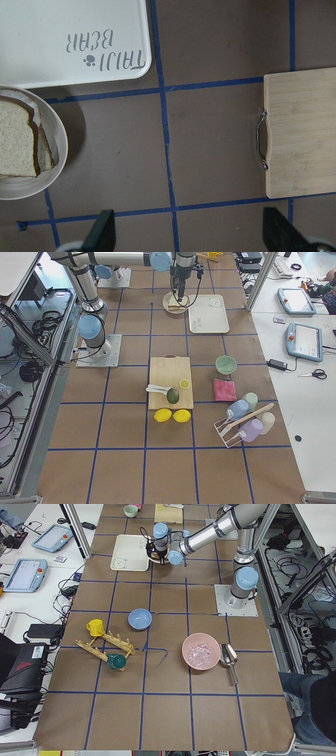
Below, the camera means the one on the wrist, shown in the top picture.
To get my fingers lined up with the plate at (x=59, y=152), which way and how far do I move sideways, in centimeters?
left by 22 cm
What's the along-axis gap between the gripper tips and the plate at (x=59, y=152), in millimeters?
292 mm
